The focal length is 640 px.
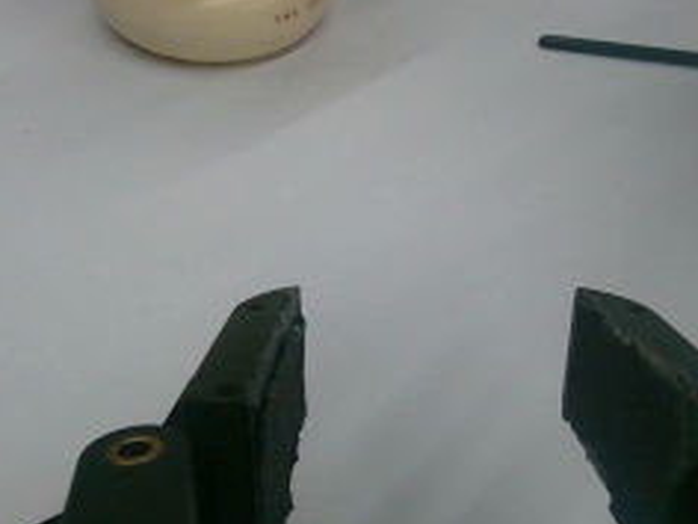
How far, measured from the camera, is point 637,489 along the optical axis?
7.6cm

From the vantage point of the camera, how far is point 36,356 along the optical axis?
0.186 m

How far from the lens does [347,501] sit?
0.163 meters

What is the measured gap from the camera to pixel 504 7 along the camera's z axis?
32.6 centimetres

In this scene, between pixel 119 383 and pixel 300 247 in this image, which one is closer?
pixel 119 383

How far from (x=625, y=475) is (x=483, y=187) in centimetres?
17.2

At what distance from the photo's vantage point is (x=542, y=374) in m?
0.190

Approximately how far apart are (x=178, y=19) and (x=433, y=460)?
7.60 inches

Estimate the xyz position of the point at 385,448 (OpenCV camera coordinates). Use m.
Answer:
(0.010, 0.051, 0.173)

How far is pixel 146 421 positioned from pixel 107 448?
112 millimetres

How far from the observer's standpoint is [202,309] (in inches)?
7.85

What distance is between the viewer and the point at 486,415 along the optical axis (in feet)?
0.592

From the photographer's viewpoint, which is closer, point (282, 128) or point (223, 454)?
point (223, 454)

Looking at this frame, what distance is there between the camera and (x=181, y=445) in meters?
0.069

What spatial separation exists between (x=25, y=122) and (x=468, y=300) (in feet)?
0.584

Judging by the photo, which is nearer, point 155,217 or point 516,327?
point 516,327

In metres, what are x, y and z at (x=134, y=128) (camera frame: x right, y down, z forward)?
(-0.081, -0.050, 0.251)

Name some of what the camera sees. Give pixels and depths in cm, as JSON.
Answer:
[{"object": "pot", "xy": [205, 1], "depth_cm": 25.4}]
